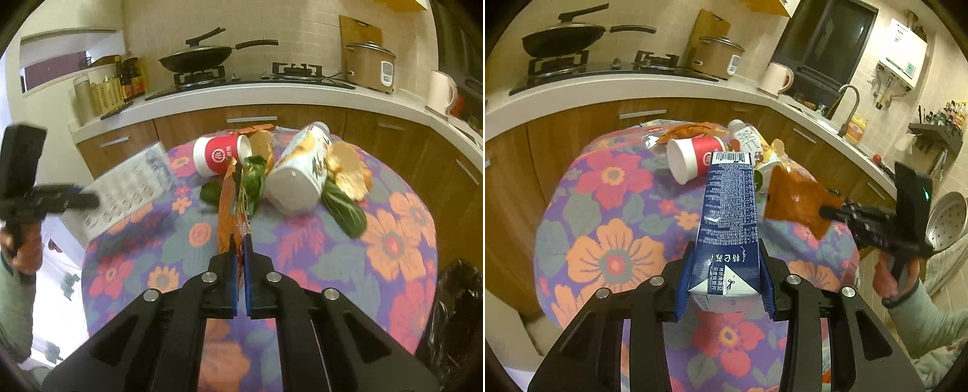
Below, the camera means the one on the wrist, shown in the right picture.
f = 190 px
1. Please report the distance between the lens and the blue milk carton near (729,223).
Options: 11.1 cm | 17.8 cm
11.1 cm
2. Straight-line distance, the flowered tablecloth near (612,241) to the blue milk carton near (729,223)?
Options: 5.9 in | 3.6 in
5.9 in
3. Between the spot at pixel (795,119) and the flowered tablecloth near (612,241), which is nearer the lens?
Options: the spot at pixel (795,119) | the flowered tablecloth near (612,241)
the flowered tablecloth near (612,241)
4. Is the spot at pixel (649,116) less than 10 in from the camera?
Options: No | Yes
No
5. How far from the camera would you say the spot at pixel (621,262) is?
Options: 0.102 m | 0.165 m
0.165 m
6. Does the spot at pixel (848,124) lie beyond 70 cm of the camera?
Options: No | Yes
Yes
